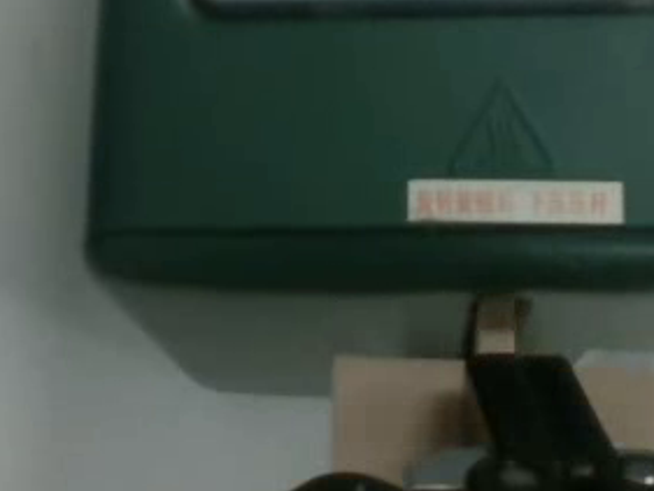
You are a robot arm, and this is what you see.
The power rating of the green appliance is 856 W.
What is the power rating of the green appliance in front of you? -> The green appliance is rated at 856 W.
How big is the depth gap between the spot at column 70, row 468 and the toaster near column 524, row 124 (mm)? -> ~167 mm
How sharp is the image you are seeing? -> It is rather blurry, and the fine print is hard to make out.
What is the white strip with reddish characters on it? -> It is a label stuck on the green appliance.
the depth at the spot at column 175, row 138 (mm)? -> ~212 mm
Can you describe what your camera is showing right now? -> A dark green appliance that looks like a toaster sits on a pale surface, with a white label and a raised triangle symbol on it. Your black gripper reaches in from the bottom, near a small piece sticking out from the appliance's edge. A flat tan area lies behind the gripper.
